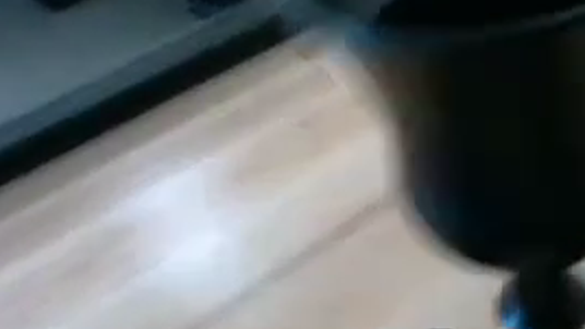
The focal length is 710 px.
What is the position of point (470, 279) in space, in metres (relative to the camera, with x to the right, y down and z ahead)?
(0.070, 0.046, 0.271)

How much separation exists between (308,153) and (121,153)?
0.087m

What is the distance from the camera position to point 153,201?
0.328m

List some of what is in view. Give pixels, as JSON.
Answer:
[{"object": "cup", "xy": [505, 57]}]

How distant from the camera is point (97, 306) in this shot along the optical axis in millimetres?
282

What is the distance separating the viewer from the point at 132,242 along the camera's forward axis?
308mm

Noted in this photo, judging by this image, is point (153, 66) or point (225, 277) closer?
point (225, 277)

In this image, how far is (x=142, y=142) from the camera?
36.3 centimetres

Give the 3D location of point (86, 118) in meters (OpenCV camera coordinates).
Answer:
(-0.095, -0.020, 0.372)

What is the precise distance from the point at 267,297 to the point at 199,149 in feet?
0.343

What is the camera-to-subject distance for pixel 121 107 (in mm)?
381

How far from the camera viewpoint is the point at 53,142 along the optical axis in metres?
0.364

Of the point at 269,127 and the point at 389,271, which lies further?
the point at 269,127

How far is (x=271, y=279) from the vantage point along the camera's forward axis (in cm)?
28.3

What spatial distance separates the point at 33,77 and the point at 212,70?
180.0 cm

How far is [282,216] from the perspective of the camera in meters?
0.312

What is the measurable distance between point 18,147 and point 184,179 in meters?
0.078
